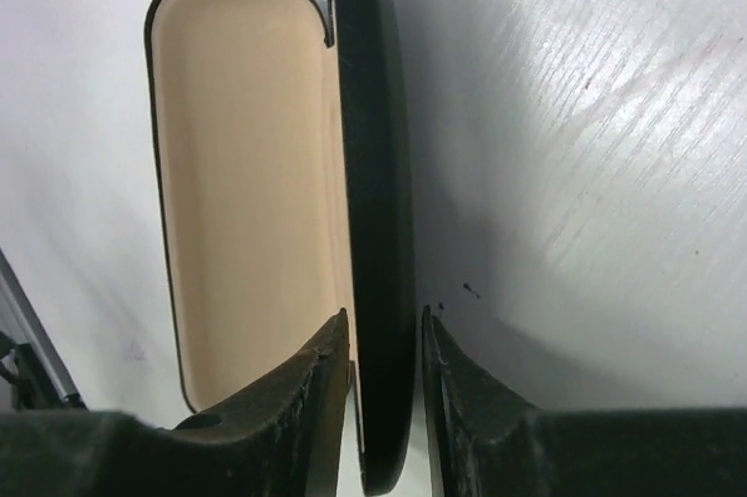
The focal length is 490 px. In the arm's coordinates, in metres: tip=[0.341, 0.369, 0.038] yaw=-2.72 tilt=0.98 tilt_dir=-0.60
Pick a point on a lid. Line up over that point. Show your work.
Lid: at (283, 154)
Going straight down, the gripper lands at: (423, 316)
Offset right in the image ≈ -0.043 m
Offset up in the image ≈ 0.055 m
Image right, in the arm's axes = (cos(yaw), sin(yaw)) = (cos(-2.72), sin(-2.72)) = (-0.912, -0.409)
Image up, in the arm's axes = (-sin(yaw), cos(yaw)) = (0.409, -0.912)
Move = offset right · image right + offset up · image up = -0.043 · (-0.912, -0.409) + 0.055 · (0.409, -0.912) = (0.062, -0.033) m
New position = tip + move = (0.341, 0.369) + (0.062, -0.033) = (0.403, 0.336) m
Length of the move = √(0.062² + (-0.033)²) = 0.070 m
Lined up before the move (within 0.02 m)? 0.070 ≥ 0.02, so no
